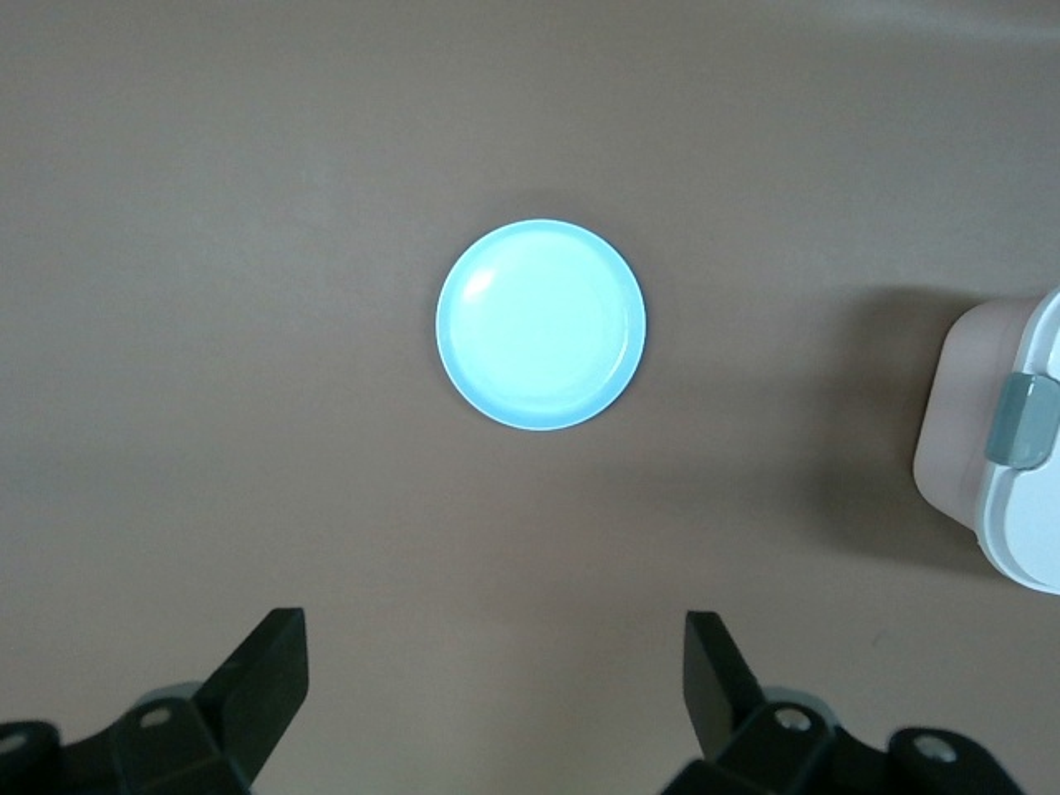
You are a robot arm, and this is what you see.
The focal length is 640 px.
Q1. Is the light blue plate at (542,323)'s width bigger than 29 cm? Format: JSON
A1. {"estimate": false}

